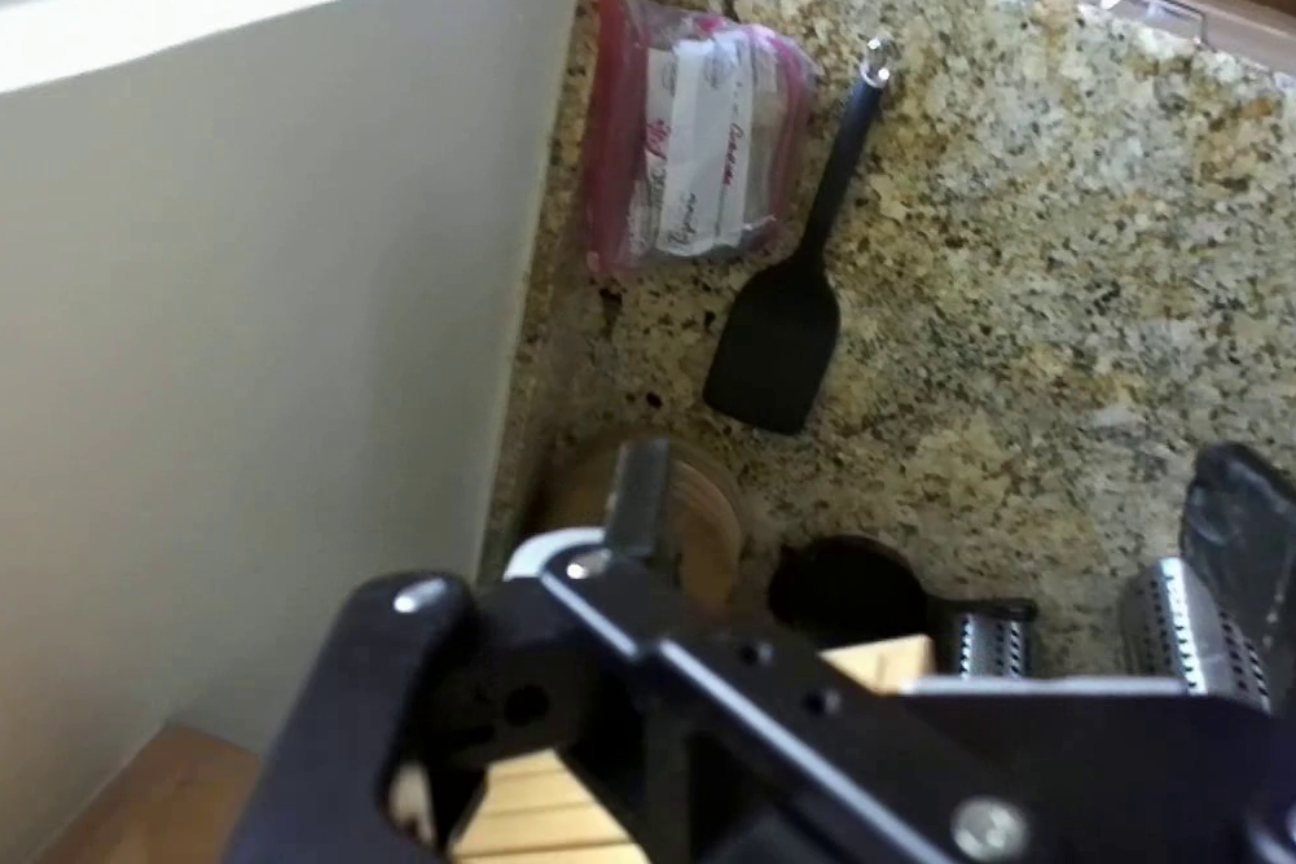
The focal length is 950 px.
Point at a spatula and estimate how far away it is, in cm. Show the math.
Position in the image: (778, 333)
Edges: (745, 423), (893, 46)
Size in the image = sqrt((893 - 745)**2 + (423 - 46)**2) = 405 px
Real size ~ 35.2 cm
Distance = focal length * real size / size in the image = 950 * 35.2 / 405 = 82.6 cm
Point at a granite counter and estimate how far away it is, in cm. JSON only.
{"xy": [1089, 257], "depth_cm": 74.0}
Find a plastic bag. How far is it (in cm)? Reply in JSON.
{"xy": [701, 131], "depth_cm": 68.4}
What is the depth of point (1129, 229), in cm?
72.4
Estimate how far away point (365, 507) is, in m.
0.600
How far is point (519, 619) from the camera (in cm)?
11.2
